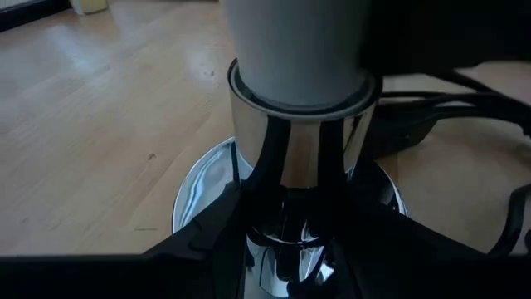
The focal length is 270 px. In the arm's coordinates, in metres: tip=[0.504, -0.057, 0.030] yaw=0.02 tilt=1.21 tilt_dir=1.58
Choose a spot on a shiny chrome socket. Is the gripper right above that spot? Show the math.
Shiny chrome socket: pixel (289, 158)
Going straight down, the gripper lands at: (287, 237)
Offset right in the picture ≈ -0.004 m
Offset up in the picture ≈ -0.016 m (as if seen from straight overhead; perspective puts the point's pixel above the landing spot)
Picture right, in the arm's axes = (cos(yaw), sin(yaw)) = (cos(0.02), sin(0.02)) = (1.000, 0.020)
Picture up, in the arm's axes = (-sin(yaw), cos(yaw)) = (-0.020, 1.000)
Move = offset right * picture right + offset up * picture up = -0.004 * (1.000, 0.020) + (-0.016) * (-0.020, 1.000) = (-0.004, -0.016) m
New position = tip + move = (0.504, -0.057) + (-0.004, -0.016) = (0.500, -0.073) m
Length of the move = sqrt((-0.004)^2 + (-0.016)^2) = 0.016 m
Lined up (within 0.02 m)? 0.016 < 0.02, so yes
